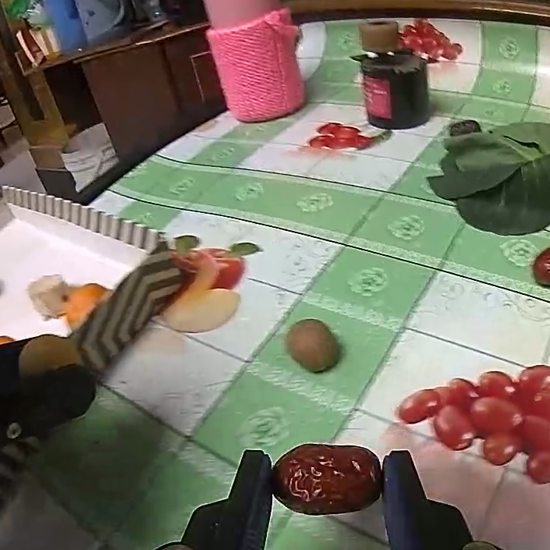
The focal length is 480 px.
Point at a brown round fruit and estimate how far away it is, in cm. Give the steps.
Position in the image: (312, 344)
Endpoints: (300, 320), (325, 371)
Size in the image = sqrt((325 - 300)^2 + (371 - 320)^2) = 57 px
Real size: about 2.4 cm
Depth = focal length * real size / size in the image = 480 * 2.4 / 57 = 20.2 cm
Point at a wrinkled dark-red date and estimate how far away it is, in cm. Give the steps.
Position in the image: (317, 478)
Endpoints: (328, 445), (328, 513)
Size in the image = 513 - 445 = 68 px
Real size: about 1.7 cm
Depth = focal length * real size / size in the image = 480 * 1.7 / 68 = 12.0 cm
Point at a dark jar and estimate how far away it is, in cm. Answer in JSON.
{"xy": [395, 80], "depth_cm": 33.9}
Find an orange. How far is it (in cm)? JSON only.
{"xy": [91, 295], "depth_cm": 22.8}
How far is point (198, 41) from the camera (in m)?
1.176
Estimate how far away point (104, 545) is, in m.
0.169
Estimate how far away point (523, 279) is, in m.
0.234
